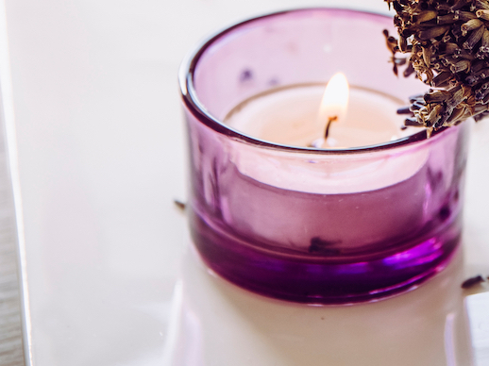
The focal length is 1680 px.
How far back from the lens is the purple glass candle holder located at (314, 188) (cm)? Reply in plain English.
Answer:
Looking through the camera, the purple glass candle holder located at (314, 188) is about 31.3 cm away.
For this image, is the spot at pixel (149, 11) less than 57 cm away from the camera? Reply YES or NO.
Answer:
YES
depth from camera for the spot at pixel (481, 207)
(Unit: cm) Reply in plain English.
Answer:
The distance between the lens and the spot at pixel (481, 207) is 34.7 cm.
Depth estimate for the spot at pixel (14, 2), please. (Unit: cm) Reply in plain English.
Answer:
The camera depth at the spot at pixel (14, 2) is 39.3 cm.
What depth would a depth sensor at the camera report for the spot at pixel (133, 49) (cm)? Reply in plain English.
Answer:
The depth of the spot at pixel (133, 49) is 38.6 cm.
